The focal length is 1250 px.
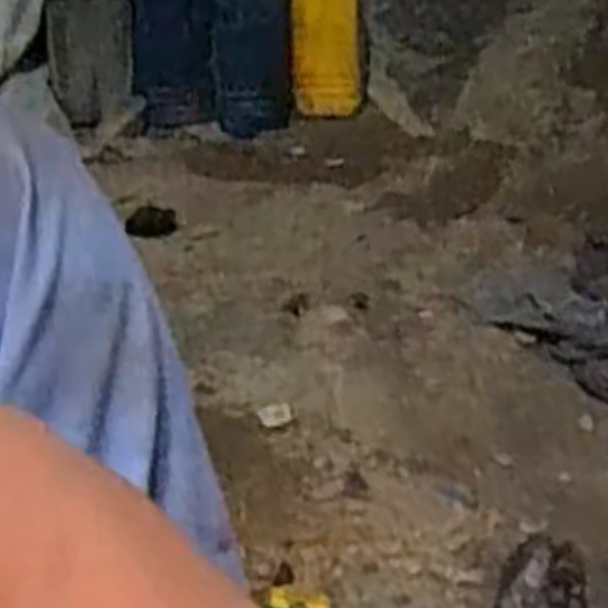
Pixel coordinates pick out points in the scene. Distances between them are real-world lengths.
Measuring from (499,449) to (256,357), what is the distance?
0.260 metres

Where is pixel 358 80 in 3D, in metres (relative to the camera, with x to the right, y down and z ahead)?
(0.074, -0.300, 1.652)

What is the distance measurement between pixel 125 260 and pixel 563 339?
34.94 inches

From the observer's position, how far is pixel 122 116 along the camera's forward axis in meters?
1.610

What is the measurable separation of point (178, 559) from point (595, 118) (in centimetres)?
161.5

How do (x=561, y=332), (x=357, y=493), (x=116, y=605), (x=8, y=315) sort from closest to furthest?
(x=116, y=605)
(x=8, y=315)
(x=357, y=493)
(x=561, y=332)

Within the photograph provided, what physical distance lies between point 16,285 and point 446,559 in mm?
711

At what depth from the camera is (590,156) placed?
1.878 m

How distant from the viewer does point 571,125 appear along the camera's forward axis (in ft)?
6.113

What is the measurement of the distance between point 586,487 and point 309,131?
2.260 feet

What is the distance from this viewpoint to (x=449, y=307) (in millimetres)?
1342

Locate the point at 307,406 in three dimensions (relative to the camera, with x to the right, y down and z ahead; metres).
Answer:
(0.004, 0.095, 1.194)

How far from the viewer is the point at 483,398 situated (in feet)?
3.954

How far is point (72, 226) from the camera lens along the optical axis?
40.1cm

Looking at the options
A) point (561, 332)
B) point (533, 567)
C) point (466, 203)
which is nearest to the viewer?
point (533, 567)

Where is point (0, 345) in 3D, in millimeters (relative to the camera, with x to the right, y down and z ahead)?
(-94, 12, 394)

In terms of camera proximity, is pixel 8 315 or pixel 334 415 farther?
pixel 334 415

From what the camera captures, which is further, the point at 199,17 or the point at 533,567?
the point at 199,17

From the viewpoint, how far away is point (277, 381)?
1223 millimetres

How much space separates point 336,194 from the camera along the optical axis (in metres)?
1.494

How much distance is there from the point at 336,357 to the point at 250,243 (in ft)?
0.763

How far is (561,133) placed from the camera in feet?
6.096

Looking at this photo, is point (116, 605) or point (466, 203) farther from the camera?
point (466, 203)
